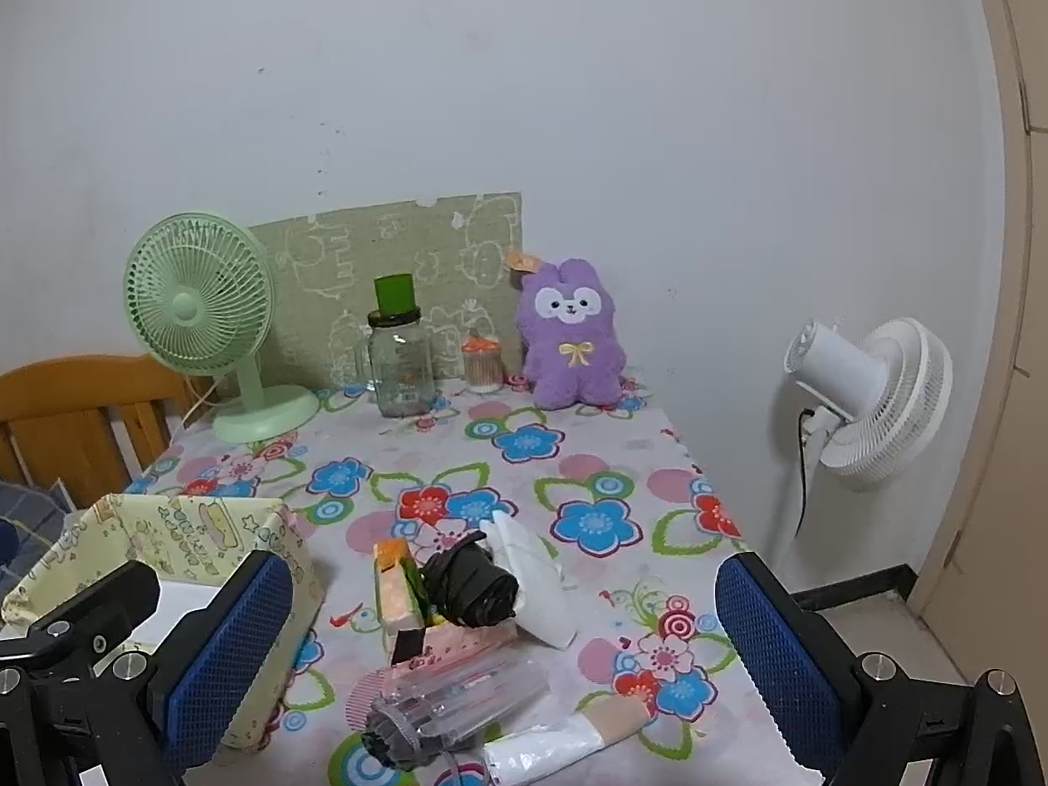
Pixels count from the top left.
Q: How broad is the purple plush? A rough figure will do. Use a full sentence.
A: In reality, the purple plush is 12cm wide.
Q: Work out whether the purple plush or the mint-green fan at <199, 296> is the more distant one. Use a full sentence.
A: Looking at the purple plush and the mint-green fan at <199, 296>, the one further back is the purple plush.
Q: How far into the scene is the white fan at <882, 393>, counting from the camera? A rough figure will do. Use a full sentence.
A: The white fan at <882, 393> has a depth from the camera of 61cm.
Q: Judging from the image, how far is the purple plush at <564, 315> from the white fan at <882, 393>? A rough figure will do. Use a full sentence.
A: A string stretched from the purple plush at <564, 315> to the white fan at <882, 393> would measure 50cm.
